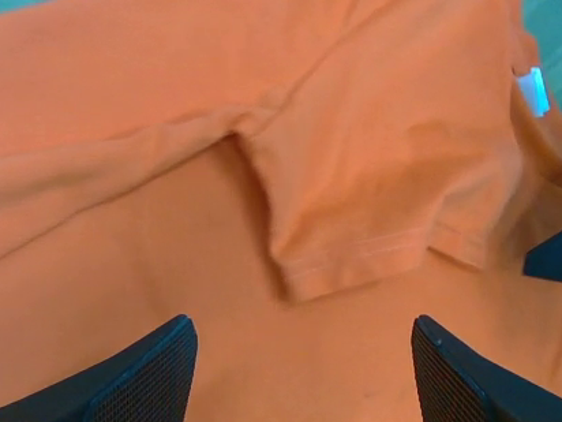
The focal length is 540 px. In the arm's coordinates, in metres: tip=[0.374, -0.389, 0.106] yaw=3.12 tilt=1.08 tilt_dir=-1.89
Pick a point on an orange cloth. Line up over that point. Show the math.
Orange cloth: at (235, 137)
Spot straight below the gripper: (207, 320)
Offset right in the picture ~ 0.010 m
Offset up in the picture ~ 0.082 m
Picture right, in the arm's axes = (cos(yaw), sin(yaw)) = (cos(3.12), sin(3.12)) = (-1.000, 0.022)
Picture up, in the arm's axes = (-sin(yaw), cos(yaw)) = (-0.022, -1.000)
Move = offset right * picture right + offset up * picture up = 0.010 * (-1.000, 0.022) + 0.082 * (-0.022, -1.000) = (-0.012, -0.082) m
New position = tip + move = (0.374, -0.389) + (-0.012, -0.082) = (0.362, -0.471) m
Length of the move = sqrt((-0.012)**2 + (-0.082)**2) = 0.083 m
Lined up to begin with (within 0.02 m)? 0.083 >= 0.02, so no
